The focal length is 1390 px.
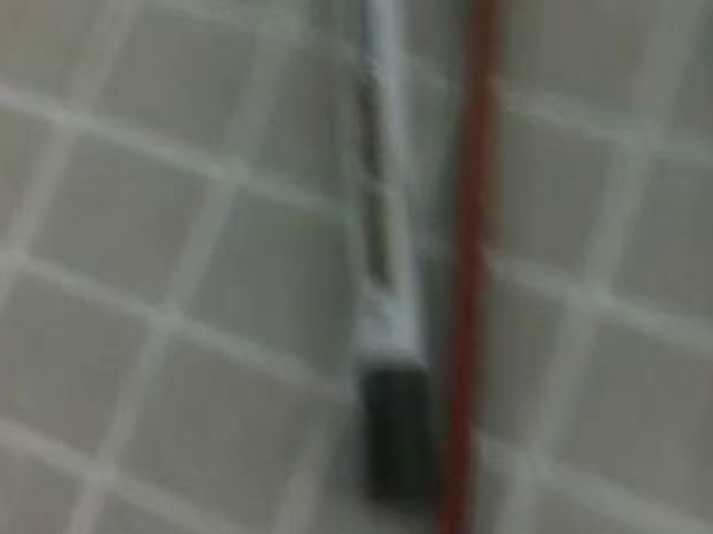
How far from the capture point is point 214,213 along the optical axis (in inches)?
13.92

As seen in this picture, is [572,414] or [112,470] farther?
[112,470]

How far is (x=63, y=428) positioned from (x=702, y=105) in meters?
0.173

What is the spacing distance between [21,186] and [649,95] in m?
0.165

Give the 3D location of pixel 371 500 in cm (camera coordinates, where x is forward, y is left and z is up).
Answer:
(31.8, -0.3, -5.3)

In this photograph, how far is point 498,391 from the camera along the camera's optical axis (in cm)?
31.9

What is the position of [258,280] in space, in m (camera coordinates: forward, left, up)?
(0.344, 0.024, -0.003)

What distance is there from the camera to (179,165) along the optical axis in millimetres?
361

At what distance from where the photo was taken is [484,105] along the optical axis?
0.339m

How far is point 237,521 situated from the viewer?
1.073ft

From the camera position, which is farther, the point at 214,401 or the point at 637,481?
the point at 214,401

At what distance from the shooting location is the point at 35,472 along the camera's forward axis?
1.134 ft

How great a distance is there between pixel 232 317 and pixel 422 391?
5.6 cm

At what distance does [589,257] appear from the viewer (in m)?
0.322

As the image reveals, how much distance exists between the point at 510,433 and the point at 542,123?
0.248 feet

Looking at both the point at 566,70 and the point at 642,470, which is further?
the point at 566,70

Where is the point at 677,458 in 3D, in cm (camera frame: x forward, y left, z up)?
(30.4, -6.9, -4.1)

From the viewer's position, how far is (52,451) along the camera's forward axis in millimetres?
346

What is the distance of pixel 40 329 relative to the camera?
0.358 meters

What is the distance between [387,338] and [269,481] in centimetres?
4.5

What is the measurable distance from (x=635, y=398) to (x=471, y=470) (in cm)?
4.0
